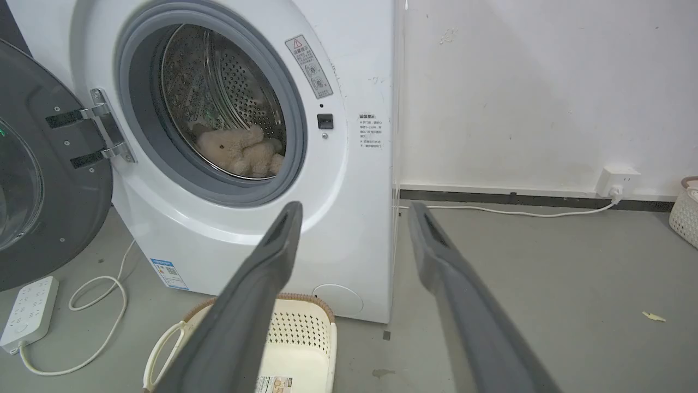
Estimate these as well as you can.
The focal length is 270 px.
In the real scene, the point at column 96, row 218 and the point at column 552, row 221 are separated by 48 inches, point to point.
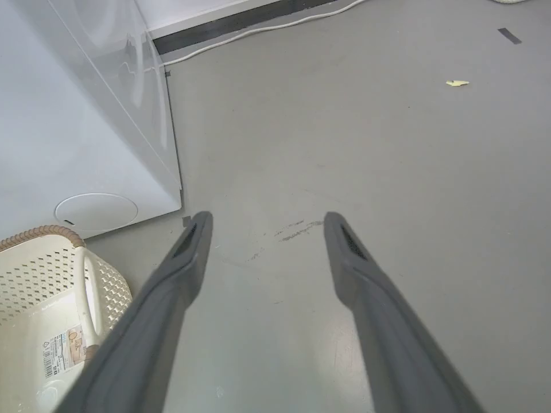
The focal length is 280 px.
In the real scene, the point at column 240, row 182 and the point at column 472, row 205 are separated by 16 inches, point to point.
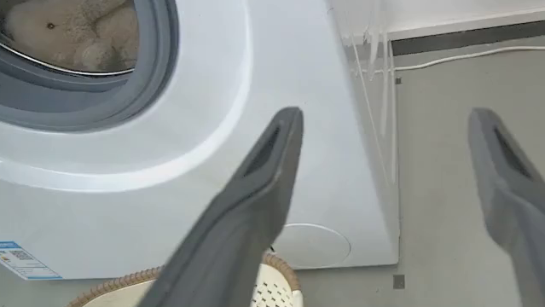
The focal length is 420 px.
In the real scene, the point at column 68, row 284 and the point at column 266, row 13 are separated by 26 inches, point to point.
